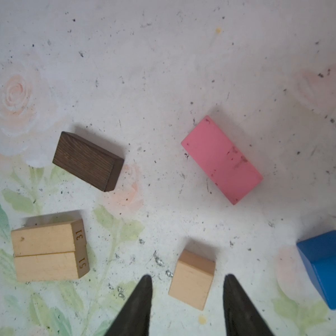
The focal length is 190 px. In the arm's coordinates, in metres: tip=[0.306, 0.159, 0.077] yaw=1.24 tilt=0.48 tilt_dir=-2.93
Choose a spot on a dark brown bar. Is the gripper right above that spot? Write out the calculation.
Dark brown bar: pixel (88, 161)
Spot straight below the gripper: (205, 236)
Gap right in the picture ≈ -0.100 m
Gap up in the picture ≈ 0.059 m
Picture right, in the arm's axes = (cos(yaw), sin(yaw)) = (cos(1.24), sin(1.24)) = (0.325, 0.946)
Picture up, in the arm's axes = (-sin(yaw), cos(yaw)) = (-0.946, 0.325)
Move = gap right · picture right + gap up · picture up = -0.100 · (0.325, 0.946) + 0.059 · (-0.946, 0.325) = (-0.088, -0.075) m
Target = tip + move = (0.306, 0.159) + (-0.088, -0.075) = (0.218, 0.084) m
Distance to move = √((-0.088)² + (-0.075)²) = 0.116 m
Lined up (within 0.02 m)? 0.116 ≥ 0.02, so no
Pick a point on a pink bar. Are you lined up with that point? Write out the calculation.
Pink bar: pixel (222, 160)
Spot straight below the gripper: (205, 236)
Gap right in the picture ≈ 0.014 m
Gap up in the picture ≈ 0.060 m
Picture right, in the arm's axes = (cos(yaw), sin(yaw)) = (cos(1.24), sin(1.24)) = (0.325, 0.946)
Picture up, in the arm's axes = (-sin(yaw), cos(yaw)) = (-0.946, 0.325)
Move = gap right · picture right + gap up · picture up = 0.014 · (0.325, 0.946) + 0.060 · (-0.946, 0.325) = (-0.052, 0.033) m
Target = tip + move = (0.306, 0.159) + (-0.052, 0.033) = (0.254, 0.192) m
Distance to move = √((-0.052)² + 0.033²) = 0.062 m
Lined up (within 0.02 m)? 0.062 ≥ 0.02, so no
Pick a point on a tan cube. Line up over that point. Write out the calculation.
Tan cube: pixel (191, 279)
Spot straight below the gripper: (205, 236)
Gap right in the picture ≈ -0.007 m
Gap up in the picture ≈ -0.025 m
Picture right, in the arm's axes = (cos(yaw), sin(yaw)) = (cos(1.24), sin(1.24)) = (0.325, 0.946)
Picture up, in the arm's axes = (-sin(yaw), cos(yaw)) = (-0.946, 0.325)
Move = gap right · picture right + gap up · picture up = -0.007 · (0.325, 0.946) + (-0.025) · (-0.946, 0.325) = (0.021, -0.015) m
Target = tip + move = (0.306, 0.159) + (0.021, -0.015) = (0.327, 0.144) m
Distance to move = √(0.021² + (-0.015)²) = 0.026 m
Already lined up (within 0.02 m)? 0.026 ≥ 0.02, so no
